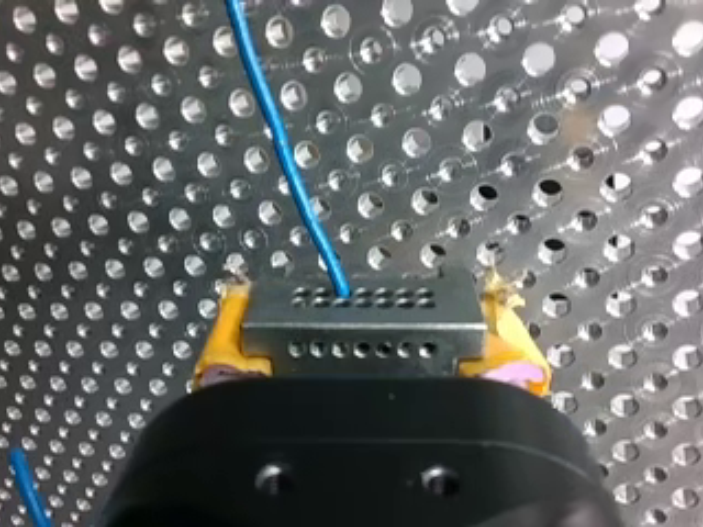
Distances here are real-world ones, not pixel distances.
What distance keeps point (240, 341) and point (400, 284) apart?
3.3cm

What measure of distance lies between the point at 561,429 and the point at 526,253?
0.14 m

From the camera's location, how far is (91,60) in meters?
0.25

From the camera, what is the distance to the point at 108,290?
0.30 m

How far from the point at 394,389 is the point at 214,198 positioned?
18.2cm

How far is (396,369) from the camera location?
0.12m

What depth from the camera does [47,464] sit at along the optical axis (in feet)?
1.20

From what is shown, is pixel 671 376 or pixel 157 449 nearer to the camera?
pixel 157 449

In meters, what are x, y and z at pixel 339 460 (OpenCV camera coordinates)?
(-0.001, 0.023, 0.078)

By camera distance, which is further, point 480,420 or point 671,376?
point 671,376

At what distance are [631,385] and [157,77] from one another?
0.659 feet

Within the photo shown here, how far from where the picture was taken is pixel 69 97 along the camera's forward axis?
0.848 feet

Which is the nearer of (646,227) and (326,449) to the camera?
(326,449)

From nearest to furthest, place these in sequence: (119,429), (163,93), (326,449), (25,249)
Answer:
(326,449) → (163,93) → (25,249) → (119,429)

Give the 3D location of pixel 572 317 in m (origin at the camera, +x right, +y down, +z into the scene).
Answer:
(0.076, 0.019, 0.226)

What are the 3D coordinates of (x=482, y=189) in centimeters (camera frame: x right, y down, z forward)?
(4.3, -2.4, 21.8)

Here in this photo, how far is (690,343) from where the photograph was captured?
216 millimetres

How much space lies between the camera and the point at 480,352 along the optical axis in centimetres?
12.1

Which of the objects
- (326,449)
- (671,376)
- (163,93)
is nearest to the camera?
(326,449)

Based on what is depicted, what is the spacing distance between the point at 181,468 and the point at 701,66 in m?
0.17

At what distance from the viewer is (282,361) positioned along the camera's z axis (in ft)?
0.41

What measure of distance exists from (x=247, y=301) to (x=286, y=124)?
0.12 meters

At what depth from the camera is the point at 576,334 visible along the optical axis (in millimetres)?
228
